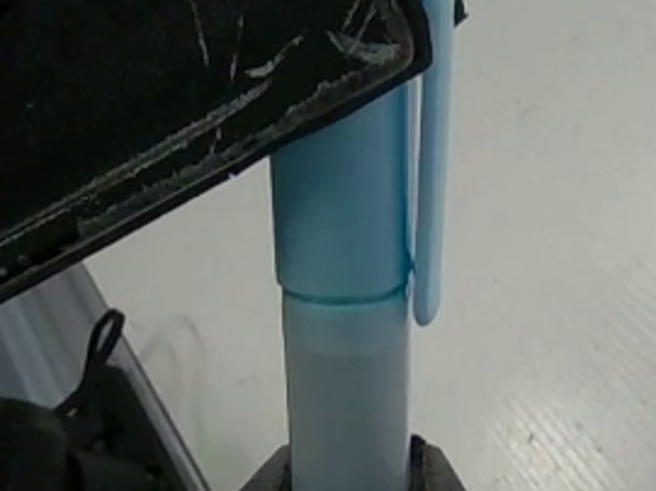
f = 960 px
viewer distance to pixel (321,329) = 10.2 cm
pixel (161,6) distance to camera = 9.6 cm
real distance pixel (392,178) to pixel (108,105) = 2.9 cm
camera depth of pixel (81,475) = 50.7 cm
